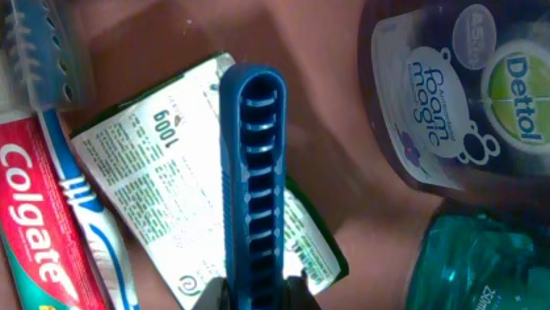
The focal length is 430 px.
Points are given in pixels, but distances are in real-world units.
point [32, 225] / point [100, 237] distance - 2cm
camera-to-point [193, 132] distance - 13cm
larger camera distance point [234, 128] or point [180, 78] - point [180, 78]
